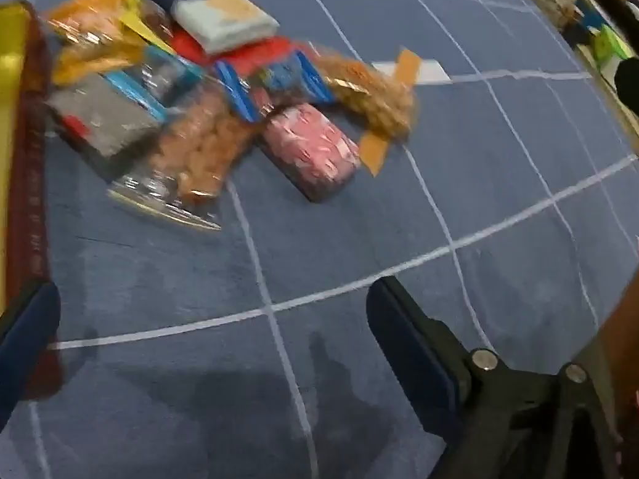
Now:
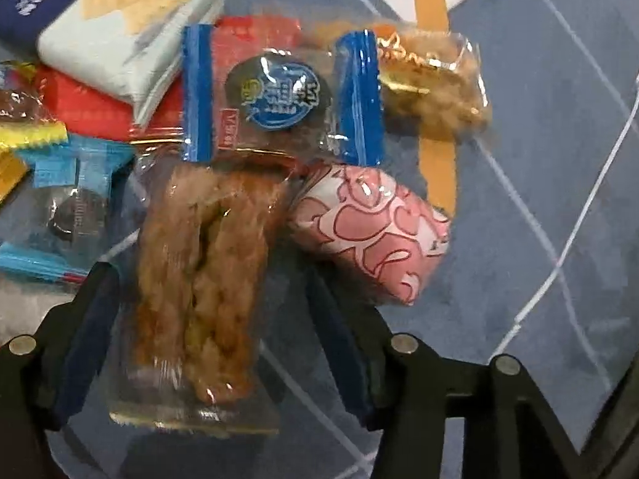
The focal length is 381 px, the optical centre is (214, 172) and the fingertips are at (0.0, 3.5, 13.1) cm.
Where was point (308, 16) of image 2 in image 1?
[323, 51]
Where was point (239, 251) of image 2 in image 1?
[234, 130]
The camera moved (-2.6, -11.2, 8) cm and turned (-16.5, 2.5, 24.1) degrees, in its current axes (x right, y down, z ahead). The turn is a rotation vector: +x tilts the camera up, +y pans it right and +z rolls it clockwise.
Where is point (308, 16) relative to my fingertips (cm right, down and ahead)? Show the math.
In image 1: (323, 51)
Lens distortion: noticeable, but triangulation still works here
Corrected for the turn = (323, 51) rotated by (16.5, -2.5, -24.1) degrees = (229, -120)
Disparity in y = -120 - 16 = -136 px
Pixels from centre = -120 - 172 = -292 px
Depth = (focal length * move down - pixels from centre * move ahead) / disparity = (381 * (-11.2) - (-292) * 8) / (-136) = (-4267.2 - (-2336)) / (-136) = -1931.2 / (-136) = 14.2 cm
Right of the camera: about 3.8 cm
Down from the camera: about -6.4 cm
Offset = (right, down, depth) - fingertips = (3.8, -6.4, 14.2) - (0.0, 3.5, 13.1) = (3.8, -9.9, 1.1) cm
Is that point where the fingertips would close? no
